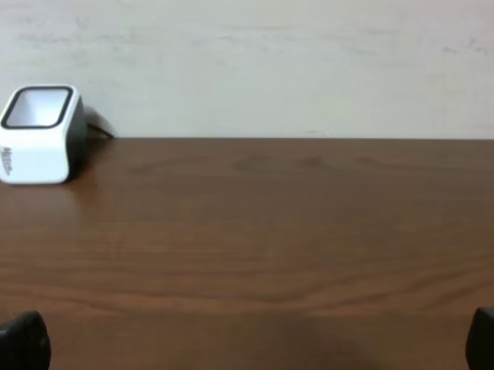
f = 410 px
### If the end effector travels 20 cm straight along where it's pointed, does it stop short of the scanner @ (37, 136)? (yes/no)
yes

### How far apart sideways are the gripper tips and the scanner @ (37, 136), and in what direction, in cm?
24.3 cm to the left

